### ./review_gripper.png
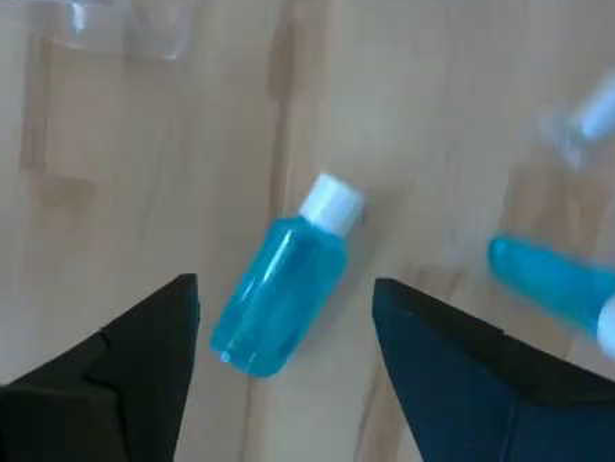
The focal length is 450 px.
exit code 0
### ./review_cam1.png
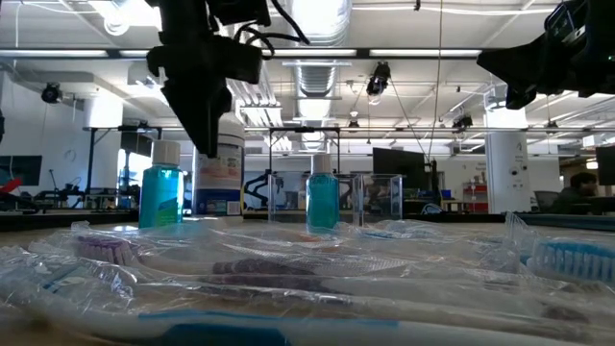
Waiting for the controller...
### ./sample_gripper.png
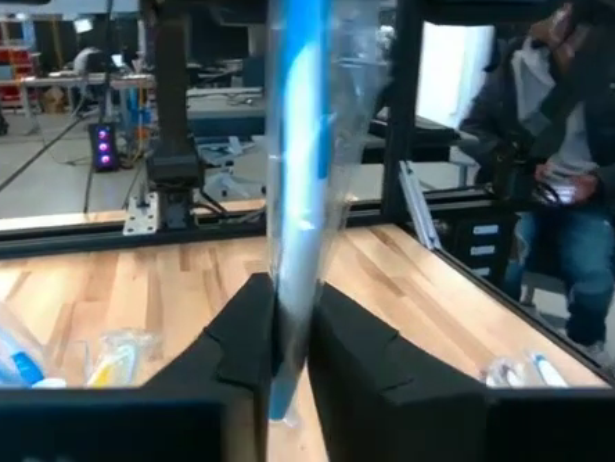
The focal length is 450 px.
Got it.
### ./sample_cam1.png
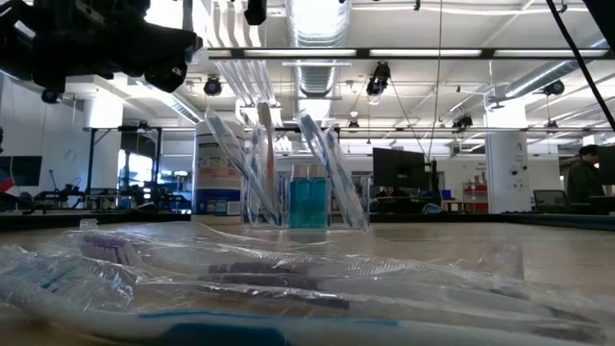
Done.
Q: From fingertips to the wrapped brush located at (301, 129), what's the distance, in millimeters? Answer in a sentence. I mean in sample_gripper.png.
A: I estimate 46 millimetres.
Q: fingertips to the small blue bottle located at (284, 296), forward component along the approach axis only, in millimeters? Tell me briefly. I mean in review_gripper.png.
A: About 56 millimetres.
